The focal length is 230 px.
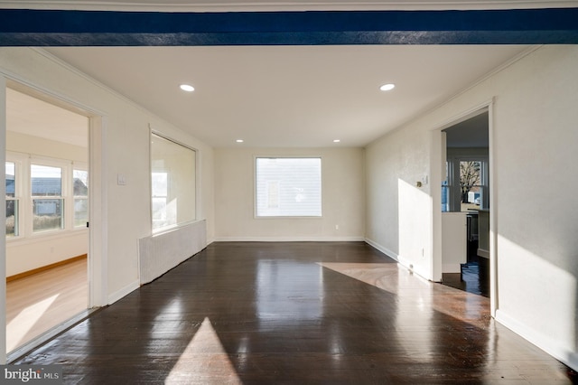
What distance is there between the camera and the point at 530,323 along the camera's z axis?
79.4 inches

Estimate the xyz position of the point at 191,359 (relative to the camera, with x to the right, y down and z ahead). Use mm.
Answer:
(-773, 1327, 1850)

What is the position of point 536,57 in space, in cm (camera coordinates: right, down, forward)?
(206, -112, 193)

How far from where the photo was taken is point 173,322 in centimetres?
238

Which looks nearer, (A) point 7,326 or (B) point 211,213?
(A) point 7,326

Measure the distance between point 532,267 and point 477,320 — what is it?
0.78 metres

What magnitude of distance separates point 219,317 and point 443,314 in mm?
2381

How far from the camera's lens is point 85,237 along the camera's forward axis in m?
5.07

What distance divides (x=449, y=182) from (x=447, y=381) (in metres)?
5.91

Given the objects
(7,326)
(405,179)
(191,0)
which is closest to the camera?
(191,0)

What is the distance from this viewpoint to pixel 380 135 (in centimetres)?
481

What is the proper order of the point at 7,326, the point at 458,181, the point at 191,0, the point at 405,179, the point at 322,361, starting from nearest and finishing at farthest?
the point at 191,0, the point at 322,361, the point at 7,326, the point at 405,179, the point at 458,181

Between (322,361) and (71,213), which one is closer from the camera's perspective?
(322,361)

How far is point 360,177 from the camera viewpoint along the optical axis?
6191 millimetres

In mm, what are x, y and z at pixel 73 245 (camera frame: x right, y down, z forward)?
(-4423, 1085, 4770)

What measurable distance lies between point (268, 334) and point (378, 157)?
4.33m

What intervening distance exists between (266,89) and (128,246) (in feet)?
8.78

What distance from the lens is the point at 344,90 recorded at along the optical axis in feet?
8.79

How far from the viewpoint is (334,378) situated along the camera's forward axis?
1649mm

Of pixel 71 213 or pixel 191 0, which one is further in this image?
pixel 71 213

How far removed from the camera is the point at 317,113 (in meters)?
3.46

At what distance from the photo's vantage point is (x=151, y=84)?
2.55m

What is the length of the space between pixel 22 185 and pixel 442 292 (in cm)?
683
